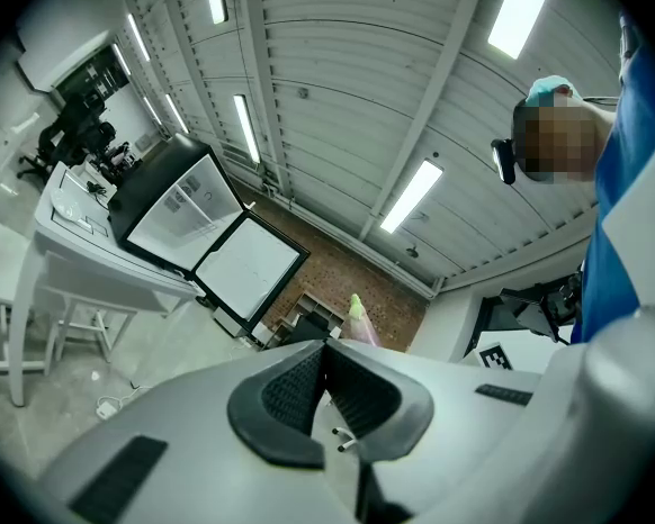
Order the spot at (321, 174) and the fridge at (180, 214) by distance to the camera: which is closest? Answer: The nearer one is the fridge at (180, 214).
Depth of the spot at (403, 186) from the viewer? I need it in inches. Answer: The depth is 77.4 inches.
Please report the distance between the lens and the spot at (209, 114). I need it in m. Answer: 2.398 meters.
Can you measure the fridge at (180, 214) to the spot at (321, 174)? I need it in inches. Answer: 95.2 inches or so.
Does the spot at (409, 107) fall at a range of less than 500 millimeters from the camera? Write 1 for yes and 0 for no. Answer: 0
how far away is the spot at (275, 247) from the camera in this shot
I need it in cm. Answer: 78.2 centimeters from the camera.
